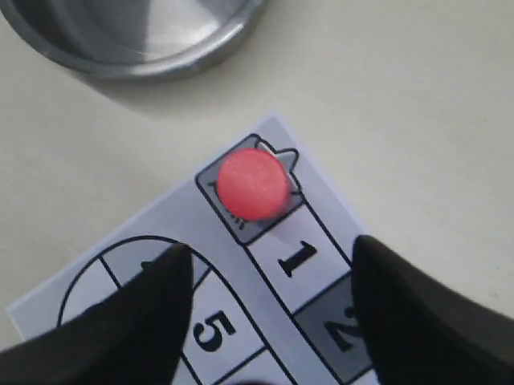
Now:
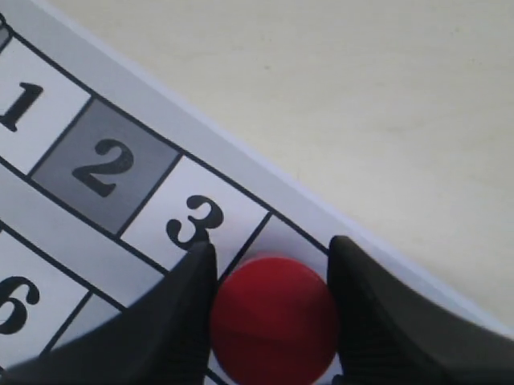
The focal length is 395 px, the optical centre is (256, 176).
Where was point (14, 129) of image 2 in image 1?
[290, 275]
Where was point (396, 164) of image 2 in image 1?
out of view
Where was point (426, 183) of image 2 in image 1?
out of view
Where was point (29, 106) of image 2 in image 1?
[304, 261]
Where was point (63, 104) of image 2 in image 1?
[329, 268]
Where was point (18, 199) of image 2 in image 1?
[281, 329]
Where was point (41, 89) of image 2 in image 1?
[315, 250]
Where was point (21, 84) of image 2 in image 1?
[301, 242]
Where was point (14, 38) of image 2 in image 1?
[305, 205]
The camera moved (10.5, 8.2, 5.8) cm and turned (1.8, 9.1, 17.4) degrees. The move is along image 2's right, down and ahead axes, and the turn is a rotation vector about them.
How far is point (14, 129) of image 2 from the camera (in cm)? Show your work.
Match in image 1: (290, 275)
Lens distortion: small
Without the rotation = (290, 275) rotated by (-1.8, -9.1, -17.4) degrees = (258, 282)
Disparity in x = 258 - 14 = 244 px
Pixels from centre = 258 - 256 = 2 px
Depth = (focal length * move right - pixels from centre * move ahead) / disparity = (395 * 10.5 - 2 * 5.8) / 244 = (4147.5 - 11.6) / 244 = 4135.9 / 244 = 17.0 cm
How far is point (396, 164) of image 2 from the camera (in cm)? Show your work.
Match in image 1: out of view, so can't triangulate
Depth: about 16.9 cm
